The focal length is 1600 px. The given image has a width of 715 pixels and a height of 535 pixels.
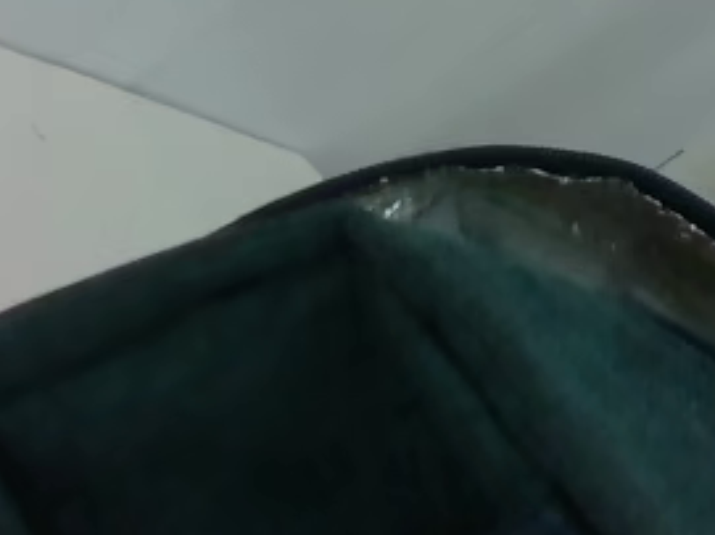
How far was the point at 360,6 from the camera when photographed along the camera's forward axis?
749 millimetres

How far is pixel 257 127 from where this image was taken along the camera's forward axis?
823mm

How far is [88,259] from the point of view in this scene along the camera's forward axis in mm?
578

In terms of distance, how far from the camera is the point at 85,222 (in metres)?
0.595

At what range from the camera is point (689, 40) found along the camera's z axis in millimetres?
1069

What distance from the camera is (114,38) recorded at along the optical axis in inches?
25.83

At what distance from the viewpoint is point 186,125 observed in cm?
75.4

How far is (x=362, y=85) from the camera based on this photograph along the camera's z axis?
84.0 centimetres

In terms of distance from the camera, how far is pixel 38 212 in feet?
1.855
